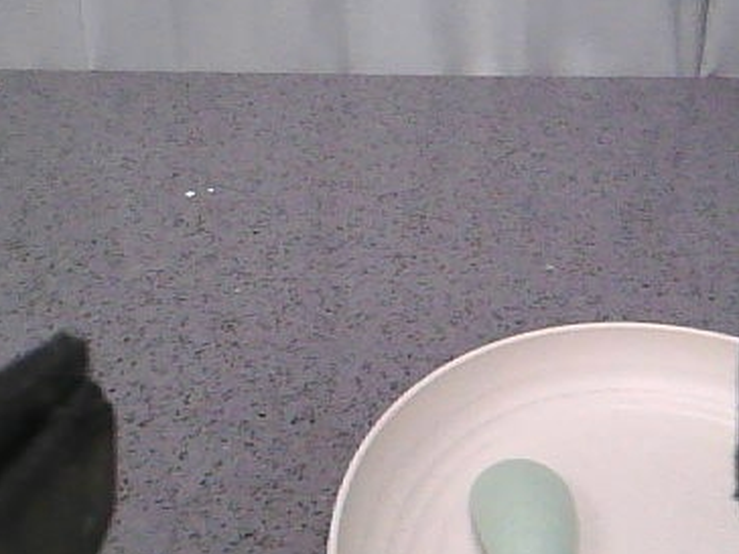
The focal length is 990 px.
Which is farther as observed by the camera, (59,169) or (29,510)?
(59,169)

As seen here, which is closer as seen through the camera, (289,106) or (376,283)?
(376,283)

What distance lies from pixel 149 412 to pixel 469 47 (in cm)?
40.5

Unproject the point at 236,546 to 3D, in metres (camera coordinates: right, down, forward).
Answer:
(-0.045, 0.093, 0.359)

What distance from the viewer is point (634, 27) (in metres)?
0.699

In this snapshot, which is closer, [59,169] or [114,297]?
[114,297]

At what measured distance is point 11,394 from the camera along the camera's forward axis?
8.8 cm

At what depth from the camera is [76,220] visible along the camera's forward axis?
54.6 centimetres

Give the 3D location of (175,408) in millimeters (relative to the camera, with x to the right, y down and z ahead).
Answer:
(-78, 53, 419)

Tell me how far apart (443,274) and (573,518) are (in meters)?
0.170

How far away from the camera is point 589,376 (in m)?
0.408

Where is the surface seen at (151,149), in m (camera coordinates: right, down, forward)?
(-0.133, -0.079, 0.618)

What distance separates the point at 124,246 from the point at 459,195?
18.3cm

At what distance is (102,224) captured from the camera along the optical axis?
54.1cm

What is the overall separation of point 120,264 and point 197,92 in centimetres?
22.1

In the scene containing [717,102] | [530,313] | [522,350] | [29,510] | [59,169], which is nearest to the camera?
[29,510]

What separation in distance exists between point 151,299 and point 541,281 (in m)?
0.188

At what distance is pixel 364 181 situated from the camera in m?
0.580

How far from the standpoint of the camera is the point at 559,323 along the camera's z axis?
1.510 ft

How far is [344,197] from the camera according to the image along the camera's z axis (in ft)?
1.851

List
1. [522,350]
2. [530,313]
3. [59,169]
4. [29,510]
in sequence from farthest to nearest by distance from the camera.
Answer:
[59,169], [530,313], [522,350], [29,510]

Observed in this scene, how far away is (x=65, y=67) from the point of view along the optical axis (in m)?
0.724

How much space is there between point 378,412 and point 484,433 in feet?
0.156
